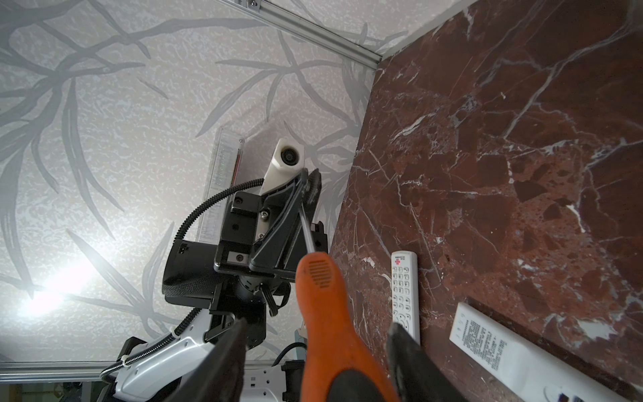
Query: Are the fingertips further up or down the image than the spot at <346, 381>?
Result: In the image, the fingertips appear further up.
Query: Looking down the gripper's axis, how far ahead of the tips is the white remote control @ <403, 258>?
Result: 24.3 cm more.
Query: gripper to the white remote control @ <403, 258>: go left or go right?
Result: Right, that's it.
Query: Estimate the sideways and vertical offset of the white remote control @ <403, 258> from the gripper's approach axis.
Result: It's 15.7 cm to the right and 16.7 cm down.
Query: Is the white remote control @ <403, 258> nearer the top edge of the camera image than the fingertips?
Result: Yes.
